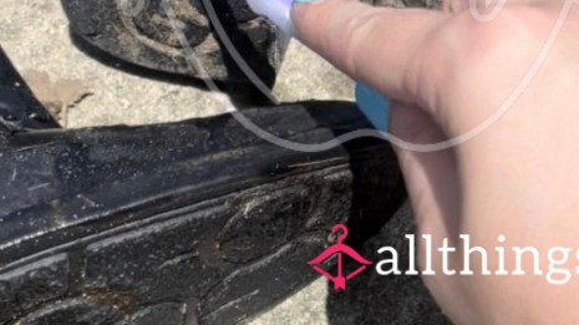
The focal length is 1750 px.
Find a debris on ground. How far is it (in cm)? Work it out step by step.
Location: (57, 94)
Edges: (24, 79), (81, 101)
Apparent size = √((81 − 24)² + (101 − 79)²) = 61 px
Physical size ≈ 2.7 cm
Distance = focal length × physical size / apparent size = 1750 × 2.7 / 61 = 77.5 cm
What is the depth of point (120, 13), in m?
0.715
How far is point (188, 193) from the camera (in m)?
0.628
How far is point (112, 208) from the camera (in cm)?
61.9
